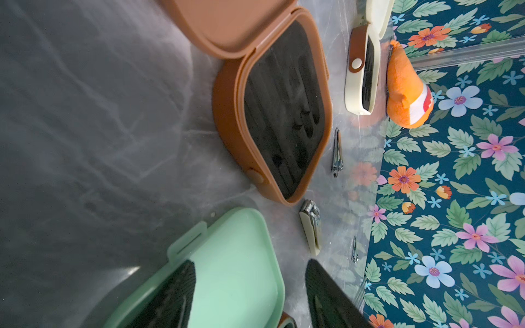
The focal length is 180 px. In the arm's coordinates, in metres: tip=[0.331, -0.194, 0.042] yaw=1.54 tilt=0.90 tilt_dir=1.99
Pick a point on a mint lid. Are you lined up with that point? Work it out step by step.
Mint lid: pixel (235, 255)
Going straight down, the gripper lands at: (220, 248)
Error right in the picture ≈ 0.013 m
Error up in the picture ≈ -0.010 m
Picture right, in the arm's axes = (cos(yaw), sin(yaw)) = (cos(1.54), sin(1.54)) = (0.031, 1.000)
Picture up, in the arm's axes = (-sin(yaw), cos(yaw)) = (-1.000, 0.031)
Move = error right × picture right + error up × picture up = 0.013 × (0.031, 1.000) + (-0.010) × (-1.000, 0.031) = (0.010, 0.013) m
Target = tip + move = (0.331, -0.194) + (0.010, 0.013) = (0.341, -0.181) m
Length of the move = √(0.010² + 0.013²) = 0.016 m
Lined up (within 0.02 m)? 0.016 < 0.02, so yes
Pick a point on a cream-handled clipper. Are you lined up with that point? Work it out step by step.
Cream-handled clipper: pixel (311, 230)
Going straight down, the gripper lands at: (220, 248)
Error right in the picture ≈ 0.122 m
Error up in the picture ≈ -0.030 m (measured in the arm's xy plane; from this camera angle, the point appears above the landing spot)
Picture right, in the arm's axes = (cos(yaw), sin(yaw)) = (cos(1.54), sin(1.54)) = (0.031, 1.000)
Picture up, in the arm's axes = (-sin(yaw), cos(yaw)) = (-1.000, 0.031)
Move = error right × picture right + error up × picture up = 0.122 × (0.031, 1.000) + (-0.030) × (-1.000, 0.031) = (0.034, 0.121) m
Target = tip + move = (0.331, -0.194) + (0.034, 0.121) = (0.365, -0.073) m
Length of the move = √(0.034² + 0.121²) = 0.126 m
Lined up (within 0.02 m)? 0.126 ≥ 0.02, so no
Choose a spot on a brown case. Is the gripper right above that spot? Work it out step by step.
Brown case: pixel (226, 114)
Going straight down, the gripper lands at: (220, 248)
Error right in the picture ≈ -0.004 m
Error up in the picture ≈ 0.075 m
Picture right, in the arm's axes = (cos(yaw), sin(yaw)) = (cos(1.54), sin(1.54)) = (0.031, 1.000)
Picture up, in the arm's axes = (-sin(yaw), cos(yaw)) = (-1.000, 0.031)
Move = error right × picture right + error up × picture up = -0.004 × (0.031, 1.000) + 0.075 × (-1.000, 0.031) = (-0.075, -0.002) m
Target = tip + move = (0.331, -0.194) + (-0.075, -0.002) = (0.256, -0.196) m
Length of the move = √((-0.075)² + (-0.002)²) = 0.075 m
Lined up (within 0.02 m)? 0.075 ≥ 0.02, so no
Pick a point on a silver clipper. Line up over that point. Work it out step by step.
Silver clipper: pixel (337, 153)
Going straight down, the gripper lands at: (220, 248)
Error right in the picture ≈ 0.201 m
Error up in the picture ≈ 0.045 m
Picture right, in the arm's axes = (cos(yaw), sin(yaw)) = (cos(1.54), sin(1.54)) = (0.031, 1.000)
Picture up, in the arm's axes = (-sin(yaw), cos(yaw)) = (-1.000, 0.031)
Move = error right × picture right + error up × picture up = 0.201 × (0.031, 1.000) + 0.045 × (-1.000, 0.031) = (-0.039, 0.202) m
Target = tip + move = (0.331, -0.194) + (-0.039, 0.202) = (0.292, 0.008) m
Length of the move = √((-0.039)² + 0.202²) = 0.206 m
Already lined up (within 0.02 m)? 0.206 ≥ 0.02, so no
